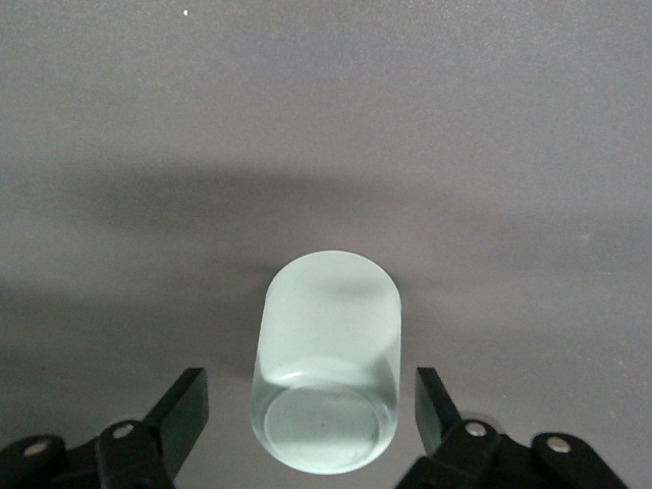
Q1. Along the viewing direction, how far away is the point at 5,205? No need to be exact.
A1. About 21 cm

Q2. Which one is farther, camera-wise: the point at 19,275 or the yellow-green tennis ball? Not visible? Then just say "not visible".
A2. not visible

